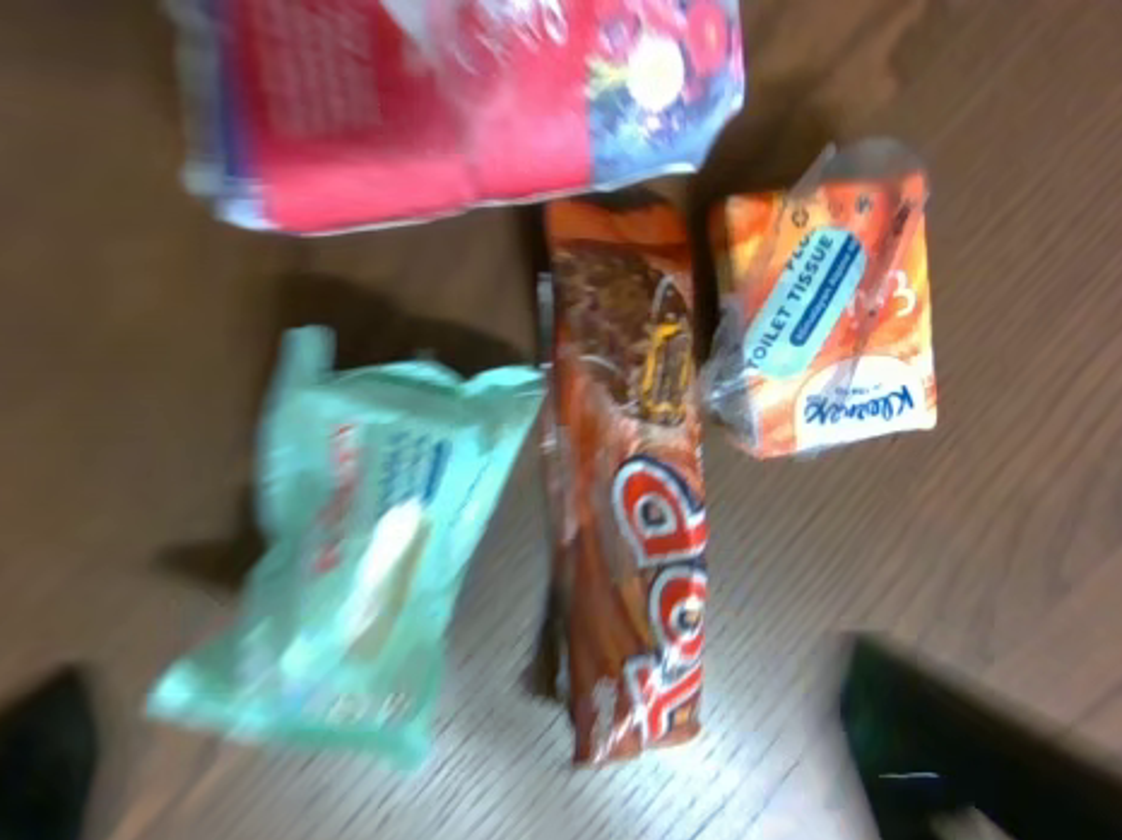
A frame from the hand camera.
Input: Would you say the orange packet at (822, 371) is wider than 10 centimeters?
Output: no
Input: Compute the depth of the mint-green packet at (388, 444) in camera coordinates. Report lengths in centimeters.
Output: 20.0 centimeters
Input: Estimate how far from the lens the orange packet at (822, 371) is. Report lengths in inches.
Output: 8.4 inches
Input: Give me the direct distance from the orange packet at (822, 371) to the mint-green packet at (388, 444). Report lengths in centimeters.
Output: 12.1 centimeters
